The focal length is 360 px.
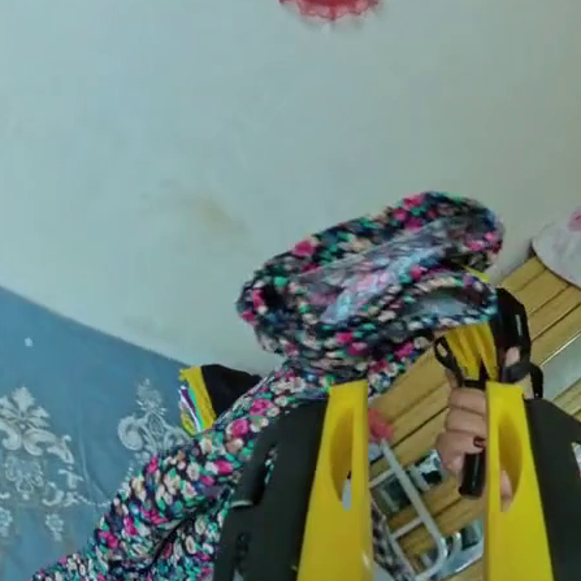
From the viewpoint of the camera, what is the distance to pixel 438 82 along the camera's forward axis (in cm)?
117.9

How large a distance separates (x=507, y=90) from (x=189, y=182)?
1.224m

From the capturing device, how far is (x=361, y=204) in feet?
4.766

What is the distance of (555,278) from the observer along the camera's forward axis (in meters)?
1.729

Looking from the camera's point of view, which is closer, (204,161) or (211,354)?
(204,161)

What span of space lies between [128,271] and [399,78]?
1107 mm

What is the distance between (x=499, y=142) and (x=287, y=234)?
0.987m

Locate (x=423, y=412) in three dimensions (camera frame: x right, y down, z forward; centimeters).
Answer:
(74.8, 69.4, 191.2)

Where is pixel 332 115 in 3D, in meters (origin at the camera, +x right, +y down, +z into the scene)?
(0.098, -0.588, 1.193)

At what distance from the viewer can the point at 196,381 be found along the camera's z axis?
1.369 meters

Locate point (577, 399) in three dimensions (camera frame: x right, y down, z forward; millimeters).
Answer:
(1465, 502, 1401)

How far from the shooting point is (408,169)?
1.397 meters

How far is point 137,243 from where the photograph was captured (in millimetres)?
1262

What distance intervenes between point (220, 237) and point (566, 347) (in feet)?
5.874

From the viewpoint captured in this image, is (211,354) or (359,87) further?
(211,354)

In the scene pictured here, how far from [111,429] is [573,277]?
2.266 metres

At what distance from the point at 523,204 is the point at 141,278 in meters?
1.813

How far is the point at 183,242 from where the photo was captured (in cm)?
132.5

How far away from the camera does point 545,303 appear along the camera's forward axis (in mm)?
1716

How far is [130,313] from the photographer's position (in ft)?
4.620
